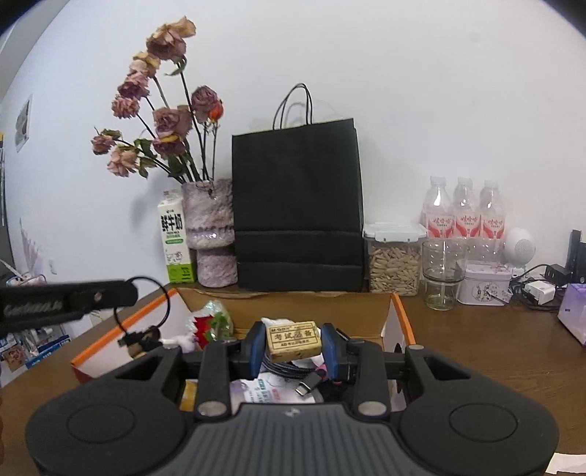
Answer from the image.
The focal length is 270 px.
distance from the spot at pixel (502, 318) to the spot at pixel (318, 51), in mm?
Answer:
~665 mm
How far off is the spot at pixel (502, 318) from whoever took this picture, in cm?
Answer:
That's 36 cm.
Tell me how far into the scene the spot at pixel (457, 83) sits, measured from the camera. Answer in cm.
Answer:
The camera is 41 cm from the spot at pixel (457, 83).
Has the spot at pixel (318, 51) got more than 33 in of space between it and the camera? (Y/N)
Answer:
N.
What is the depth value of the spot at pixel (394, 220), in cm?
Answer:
The camera is 56 cm from the spot at pixel (394, 220).
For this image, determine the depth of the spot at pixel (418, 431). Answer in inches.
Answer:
2 in from the camera.
